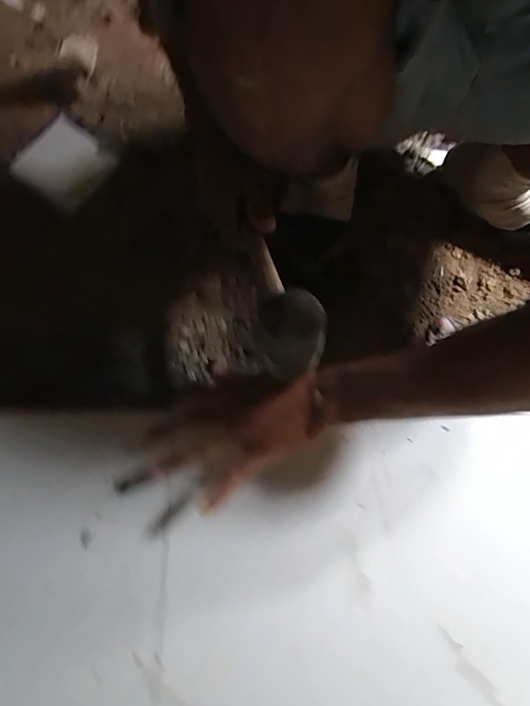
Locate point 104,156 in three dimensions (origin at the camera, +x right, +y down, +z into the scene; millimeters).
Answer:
(-229, -282, 588)

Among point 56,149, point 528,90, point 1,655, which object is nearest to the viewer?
point 528,90

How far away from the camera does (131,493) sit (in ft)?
1.417

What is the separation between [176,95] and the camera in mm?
622

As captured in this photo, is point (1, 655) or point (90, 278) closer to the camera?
point (1, 655)

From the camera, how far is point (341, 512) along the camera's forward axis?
0.434 meters

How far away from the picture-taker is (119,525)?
422 millimetres

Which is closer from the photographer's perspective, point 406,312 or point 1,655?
point 1,655

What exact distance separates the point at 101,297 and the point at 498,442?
1.724ft

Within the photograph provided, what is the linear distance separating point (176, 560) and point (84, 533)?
0.098m

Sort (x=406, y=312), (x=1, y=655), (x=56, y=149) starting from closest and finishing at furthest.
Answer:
(x=1, y=655)
(x=406, y=312)
(x=56, y=149)

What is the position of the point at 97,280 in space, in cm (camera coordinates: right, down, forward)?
(-22.3, -9.6, 55.0)

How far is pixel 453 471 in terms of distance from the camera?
447 mm

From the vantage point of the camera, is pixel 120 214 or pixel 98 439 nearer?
pixel 98 439

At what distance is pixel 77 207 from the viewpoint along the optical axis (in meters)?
0.573

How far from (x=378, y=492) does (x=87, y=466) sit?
1.037ft

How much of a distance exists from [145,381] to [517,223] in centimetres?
51.8

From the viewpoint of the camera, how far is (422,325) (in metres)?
0.536

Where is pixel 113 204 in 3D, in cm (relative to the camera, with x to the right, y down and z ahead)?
(-21.2, -21.0, 57.7)

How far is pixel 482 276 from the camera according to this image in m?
0.555

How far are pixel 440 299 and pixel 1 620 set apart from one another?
0.616 meters

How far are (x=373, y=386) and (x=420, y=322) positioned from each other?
0.762 ft

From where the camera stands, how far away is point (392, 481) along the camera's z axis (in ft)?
1.440
